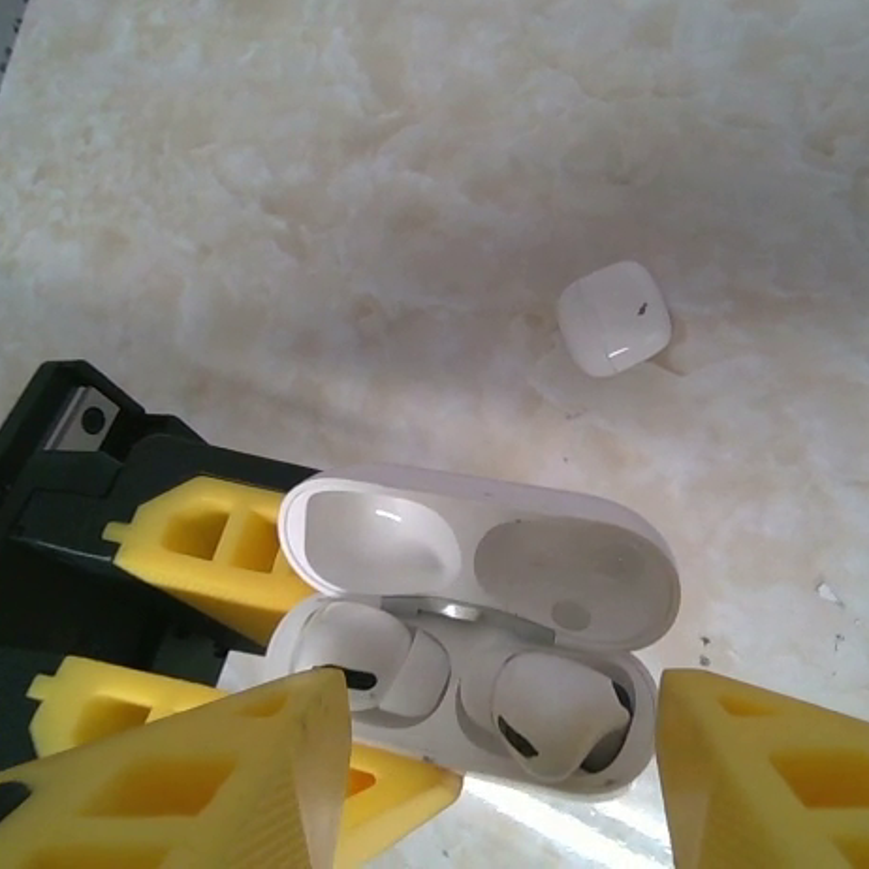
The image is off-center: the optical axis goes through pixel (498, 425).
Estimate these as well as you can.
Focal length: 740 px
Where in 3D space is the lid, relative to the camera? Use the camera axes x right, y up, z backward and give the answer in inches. [0.4, -0.8, -4.0]
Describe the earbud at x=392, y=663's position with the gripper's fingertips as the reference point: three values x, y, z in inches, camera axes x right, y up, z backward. [-0.6, 0.0, -0.5]
